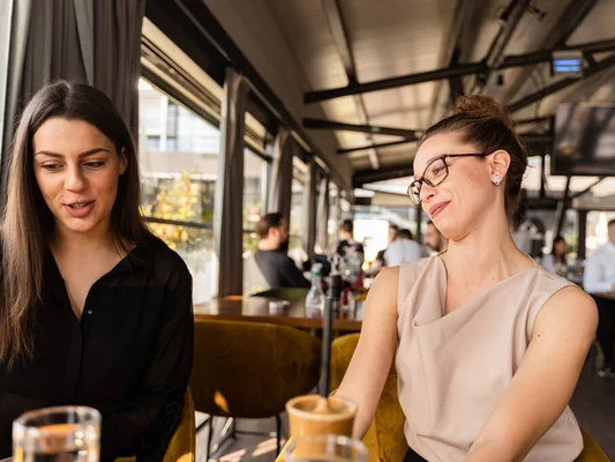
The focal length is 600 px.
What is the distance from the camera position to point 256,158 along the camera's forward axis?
7.57m

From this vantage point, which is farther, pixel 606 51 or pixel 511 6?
pixel 606 51

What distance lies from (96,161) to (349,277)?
2816 mm

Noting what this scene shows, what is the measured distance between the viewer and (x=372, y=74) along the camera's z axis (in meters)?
8.28

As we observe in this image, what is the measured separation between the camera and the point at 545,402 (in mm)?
1223

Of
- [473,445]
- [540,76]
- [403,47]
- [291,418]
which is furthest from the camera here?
[540,76]

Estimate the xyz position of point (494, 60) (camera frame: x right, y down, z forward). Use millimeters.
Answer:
(2357, -2145, 7461)

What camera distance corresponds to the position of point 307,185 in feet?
35.4

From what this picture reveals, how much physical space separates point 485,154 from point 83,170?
1.00 metres

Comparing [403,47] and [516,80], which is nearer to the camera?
[403,47]

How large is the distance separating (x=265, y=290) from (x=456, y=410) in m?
3.43

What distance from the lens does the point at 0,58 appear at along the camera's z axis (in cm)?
221

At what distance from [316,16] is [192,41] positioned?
217 cm

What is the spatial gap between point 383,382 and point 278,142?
6.07m

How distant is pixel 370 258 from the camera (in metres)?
17.0

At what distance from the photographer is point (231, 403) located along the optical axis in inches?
105

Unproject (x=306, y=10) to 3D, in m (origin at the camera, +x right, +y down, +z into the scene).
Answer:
(-0.01, -2.17, 5.89)

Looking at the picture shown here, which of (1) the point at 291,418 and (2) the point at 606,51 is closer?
(1) the point at 291,418

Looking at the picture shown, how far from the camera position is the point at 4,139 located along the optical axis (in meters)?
2.19

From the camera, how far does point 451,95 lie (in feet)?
32.7

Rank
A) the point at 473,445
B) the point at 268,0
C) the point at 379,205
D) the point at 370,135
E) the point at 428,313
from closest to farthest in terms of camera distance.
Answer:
the point at 473,445 < the point at 428,313 < the point at 268,0 < the point at 370,135 < the point at 379,205

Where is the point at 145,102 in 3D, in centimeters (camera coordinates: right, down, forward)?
(-111, -88, 411)

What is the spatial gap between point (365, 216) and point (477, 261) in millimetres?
17626
